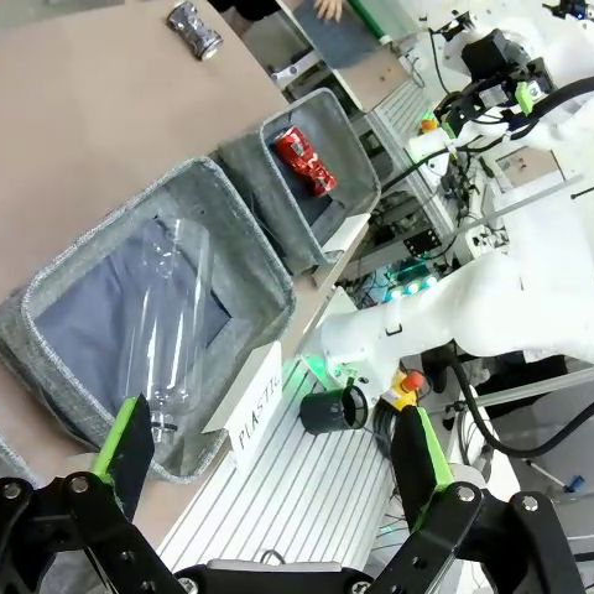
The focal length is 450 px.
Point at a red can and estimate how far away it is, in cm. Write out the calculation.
Location: (303, 160)
Opposite edges: (281, 134), (329, 189)
Apparent size = √((329 - 281)² + (189 - 134)²) = 73 px
Actual size ≈ 12.7 cm
Distance from the camera = focal length × actual size / apparent size = 450 × 12.7 / 73 = 78.3 cm
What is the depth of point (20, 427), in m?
0.369
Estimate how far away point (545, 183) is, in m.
1.523
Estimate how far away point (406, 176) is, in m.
1.712
